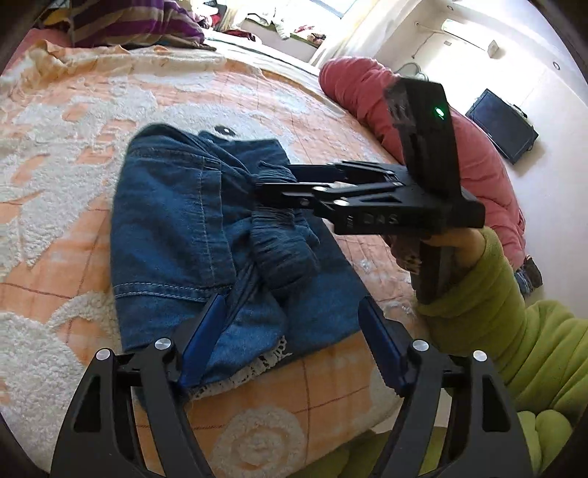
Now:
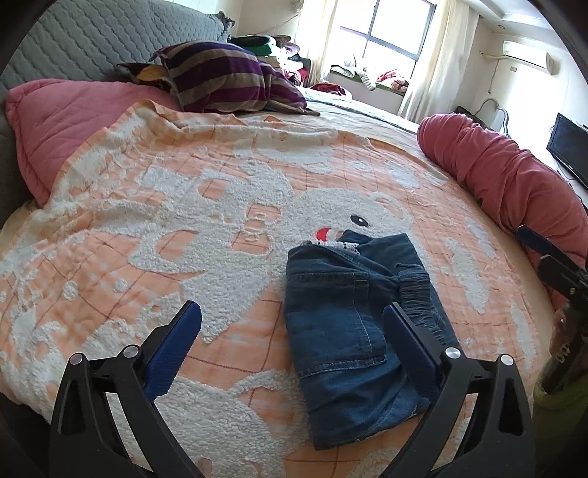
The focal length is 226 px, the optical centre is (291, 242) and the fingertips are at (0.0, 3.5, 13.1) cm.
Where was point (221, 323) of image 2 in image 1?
[45, 240]
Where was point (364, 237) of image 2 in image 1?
[222, 140]
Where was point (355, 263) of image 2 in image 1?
[207, 151]
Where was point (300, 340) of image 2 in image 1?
[118, 241]
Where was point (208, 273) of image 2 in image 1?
[46, 191]
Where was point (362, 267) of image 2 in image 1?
[215, 157]
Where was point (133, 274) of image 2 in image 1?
out of view
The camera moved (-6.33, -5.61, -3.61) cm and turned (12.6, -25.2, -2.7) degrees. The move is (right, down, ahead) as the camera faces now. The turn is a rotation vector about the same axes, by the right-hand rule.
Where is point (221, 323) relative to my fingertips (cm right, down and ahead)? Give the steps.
Same point in image 1: (45, 240)
Lens distortion: too large to triangulate
Depth by eye ≈ 19.4 cm
Right of the camera ≈ -6.5 cm
Down from the camera ≈ 7.5 cm
From the fingertips = (right, down, depth) - fingertips = (-6.5, 7.5, 19.4) - (0.0, 3.5, 13.1) = (-6.5, 4.0, 6.3) cm
If I closed now, would that point be between the fingertips? no
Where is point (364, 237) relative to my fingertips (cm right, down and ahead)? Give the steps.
Same point in image 1: (222, 140)
Lens distortion: too large to triangulate
Depth by eye ≈ 29.7 cm
Right of the camera ≈ 9.9 cm
Down from the camera ≈ -0.7 cm
From the fingertips = (right, down, depth) - fingertips = (9.9, -0.7, 29.7) - (0.0, 3.5, 13.1) = (9.9, -4.2, 16.6) cm
If I closed now, would that point be between the fingertips? no
